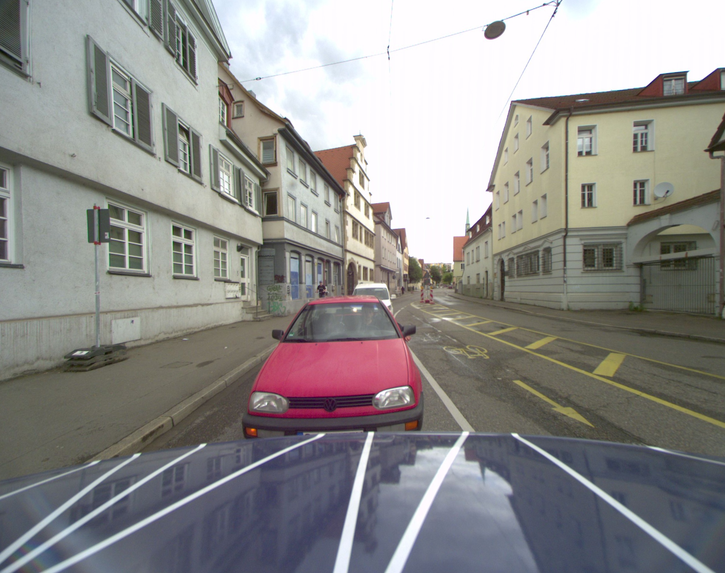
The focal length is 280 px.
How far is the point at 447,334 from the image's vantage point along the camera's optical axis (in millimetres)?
9433

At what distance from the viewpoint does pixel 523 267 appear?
21.1 meters

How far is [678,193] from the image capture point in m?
14.1

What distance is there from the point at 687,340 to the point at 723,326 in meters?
3.56

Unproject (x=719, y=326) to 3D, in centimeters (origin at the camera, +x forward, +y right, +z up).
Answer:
(938, 1254, -141)

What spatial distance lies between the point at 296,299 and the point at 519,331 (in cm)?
1106

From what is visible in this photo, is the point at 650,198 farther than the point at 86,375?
Yes

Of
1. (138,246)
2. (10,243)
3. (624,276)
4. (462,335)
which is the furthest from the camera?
(624,276)

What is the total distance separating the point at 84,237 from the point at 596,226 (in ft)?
67.2

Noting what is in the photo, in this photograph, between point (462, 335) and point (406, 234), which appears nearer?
point (462, 335)

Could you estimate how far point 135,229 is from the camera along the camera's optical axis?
734cm

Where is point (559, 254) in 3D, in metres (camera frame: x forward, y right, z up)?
(15.64, 11.28, 1.82)

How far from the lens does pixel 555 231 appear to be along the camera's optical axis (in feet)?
51.9

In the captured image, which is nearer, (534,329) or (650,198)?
(534,329)

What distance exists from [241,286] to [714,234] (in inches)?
773

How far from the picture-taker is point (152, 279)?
757 centimetres

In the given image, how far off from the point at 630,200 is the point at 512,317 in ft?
29.3

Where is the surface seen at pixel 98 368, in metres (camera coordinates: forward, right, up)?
(5.24, -4.79, -1.50)

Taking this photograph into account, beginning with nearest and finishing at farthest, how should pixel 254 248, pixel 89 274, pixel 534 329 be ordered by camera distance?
pixel 89 274 → pixel 534 329 → pixel 254 248

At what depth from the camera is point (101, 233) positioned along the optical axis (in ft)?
17.7

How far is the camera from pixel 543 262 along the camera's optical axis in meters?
17.5

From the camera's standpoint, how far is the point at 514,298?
21892mm

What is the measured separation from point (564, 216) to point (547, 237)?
6.25ft
